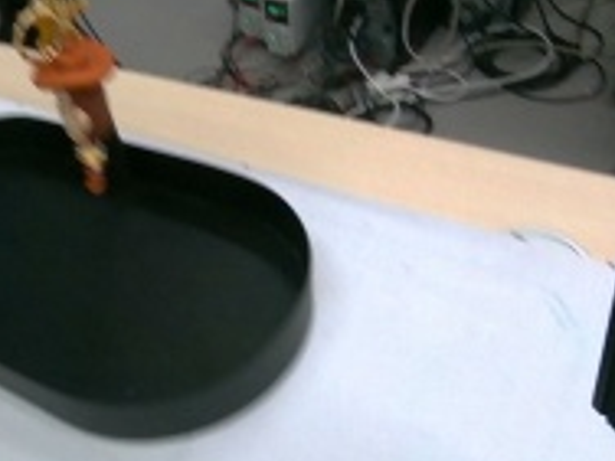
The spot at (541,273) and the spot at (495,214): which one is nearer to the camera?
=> The spot at (541,273).
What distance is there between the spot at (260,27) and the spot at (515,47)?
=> 57.3 cm.
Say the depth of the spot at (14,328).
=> 34.8 cm.
